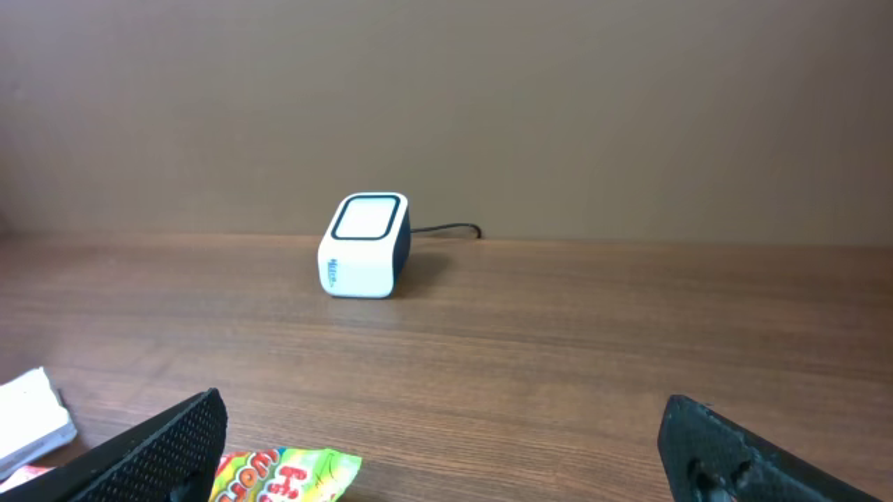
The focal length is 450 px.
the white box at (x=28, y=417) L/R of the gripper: left
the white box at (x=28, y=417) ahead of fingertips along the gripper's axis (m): 0.184
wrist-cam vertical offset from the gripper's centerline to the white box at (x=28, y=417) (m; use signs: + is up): -0.188
